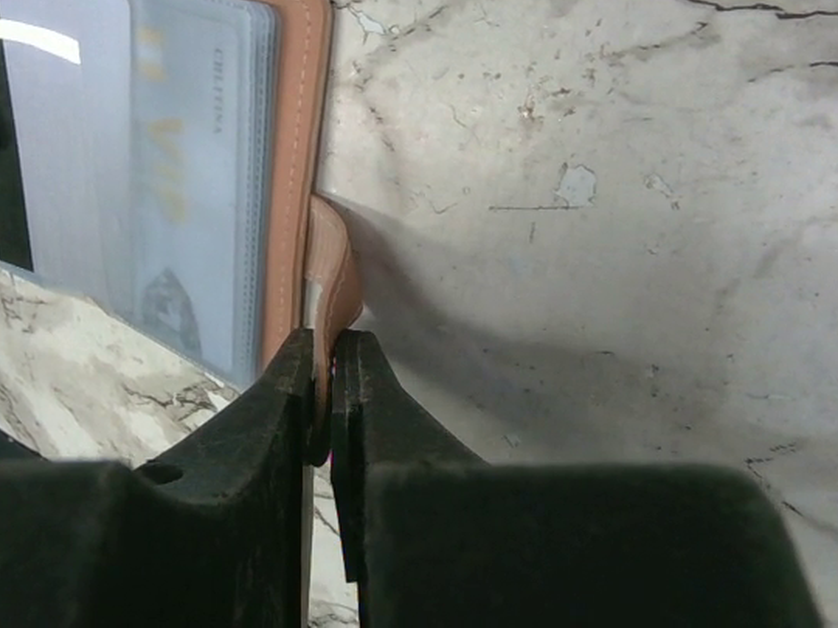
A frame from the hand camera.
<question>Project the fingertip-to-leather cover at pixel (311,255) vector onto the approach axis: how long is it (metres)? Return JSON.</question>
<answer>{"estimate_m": 0.017}</answer>
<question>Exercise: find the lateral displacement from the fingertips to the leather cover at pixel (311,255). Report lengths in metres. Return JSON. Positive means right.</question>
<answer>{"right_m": -0.005}</answer>
